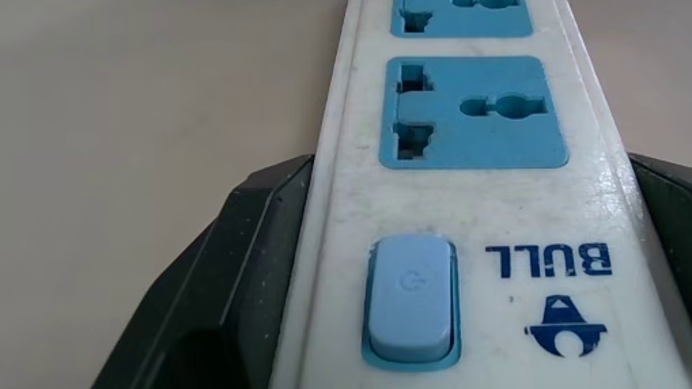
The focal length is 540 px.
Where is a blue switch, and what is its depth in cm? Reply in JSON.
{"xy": [409, 331], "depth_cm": 6.5}
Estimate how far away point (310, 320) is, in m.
0.070
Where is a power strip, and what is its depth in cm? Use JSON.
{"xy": [486, 302], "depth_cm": 7.0}
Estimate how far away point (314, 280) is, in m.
0.074
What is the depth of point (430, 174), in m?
0.086
